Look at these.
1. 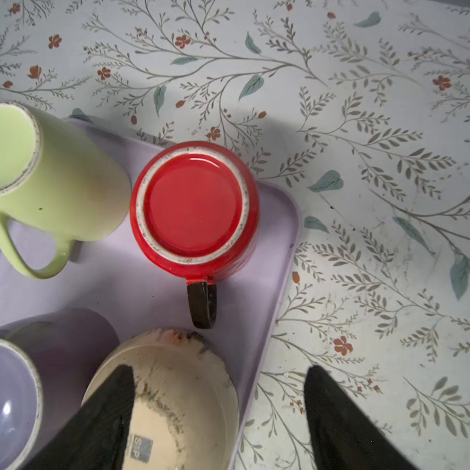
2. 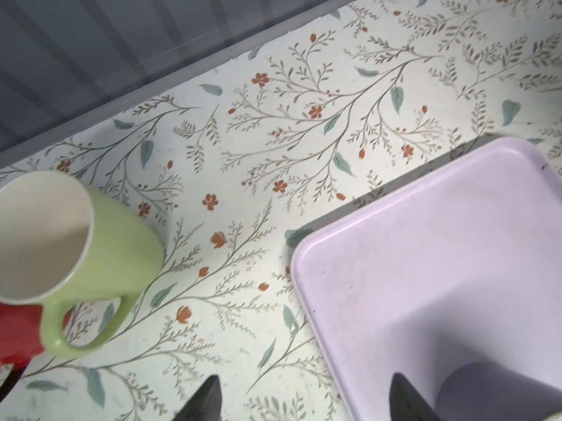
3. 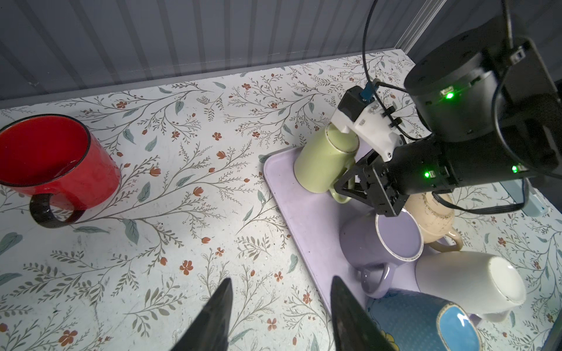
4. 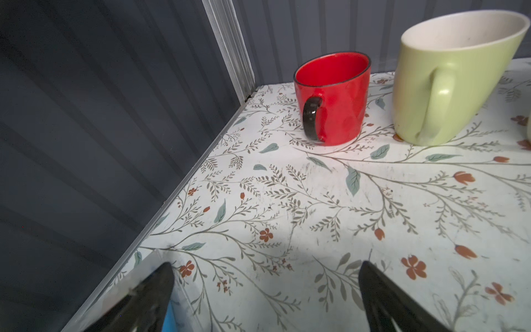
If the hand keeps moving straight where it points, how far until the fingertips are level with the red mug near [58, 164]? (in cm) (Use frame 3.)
19.4 cm
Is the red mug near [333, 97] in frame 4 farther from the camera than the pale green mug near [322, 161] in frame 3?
no
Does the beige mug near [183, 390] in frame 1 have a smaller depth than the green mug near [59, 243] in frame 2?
yes
